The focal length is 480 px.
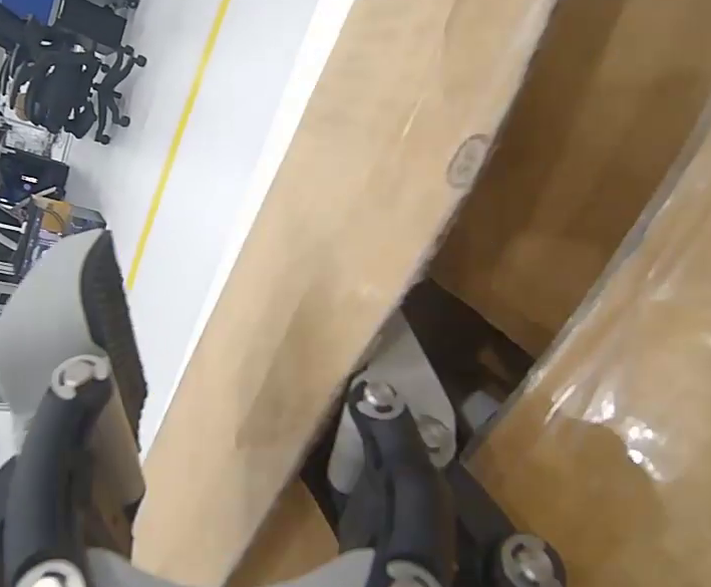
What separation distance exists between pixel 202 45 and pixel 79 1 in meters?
1.482

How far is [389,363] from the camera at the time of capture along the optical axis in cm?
11.1

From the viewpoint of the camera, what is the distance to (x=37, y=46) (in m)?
2.198

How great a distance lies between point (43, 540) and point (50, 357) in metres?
0.043

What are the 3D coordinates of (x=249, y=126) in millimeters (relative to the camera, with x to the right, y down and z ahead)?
(-376, -607, 1696)

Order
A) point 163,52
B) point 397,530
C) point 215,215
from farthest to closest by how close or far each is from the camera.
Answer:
point 163,52
point 215,215
point 397,530

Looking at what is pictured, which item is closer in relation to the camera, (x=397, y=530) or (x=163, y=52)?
(x=397, y=530)

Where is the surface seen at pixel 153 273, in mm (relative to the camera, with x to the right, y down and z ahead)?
(-884, -87, 2013)

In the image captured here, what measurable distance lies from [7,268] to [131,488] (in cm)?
326.4

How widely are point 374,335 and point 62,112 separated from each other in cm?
317.4

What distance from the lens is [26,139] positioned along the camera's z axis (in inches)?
147.44

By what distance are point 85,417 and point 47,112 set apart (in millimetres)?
3229

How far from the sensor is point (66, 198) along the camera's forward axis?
10.722 feet

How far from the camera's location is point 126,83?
2708mm

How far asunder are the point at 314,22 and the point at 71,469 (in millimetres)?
484

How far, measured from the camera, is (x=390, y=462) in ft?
0.278

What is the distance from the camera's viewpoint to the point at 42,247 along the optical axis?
2.436 meters

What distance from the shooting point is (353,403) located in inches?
3.87

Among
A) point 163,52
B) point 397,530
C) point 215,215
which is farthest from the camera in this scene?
point 163,52

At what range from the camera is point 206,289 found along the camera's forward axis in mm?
1697

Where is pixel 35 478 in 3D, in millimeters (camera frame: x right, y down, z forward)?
(-48, 29, 65)
